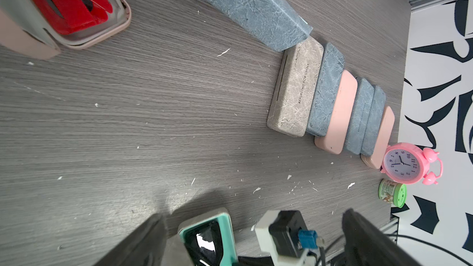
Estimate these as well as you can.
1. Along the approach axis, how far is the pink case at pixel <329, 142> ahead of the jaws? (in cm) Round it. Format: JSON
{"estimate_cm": 25}
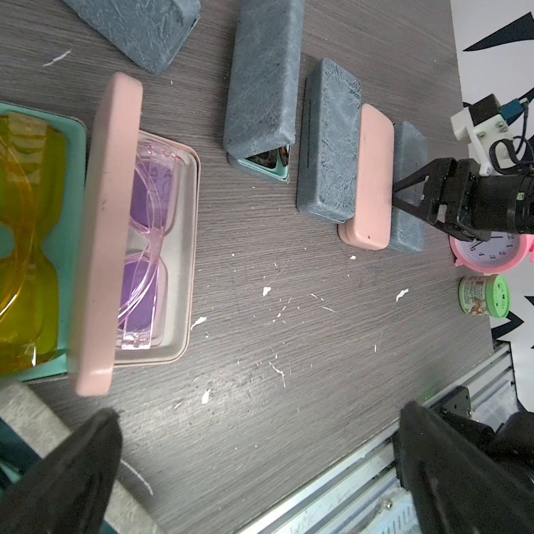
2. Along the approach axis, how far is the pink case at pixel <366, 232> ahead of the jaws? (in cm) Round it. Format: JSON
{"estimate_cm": 26}
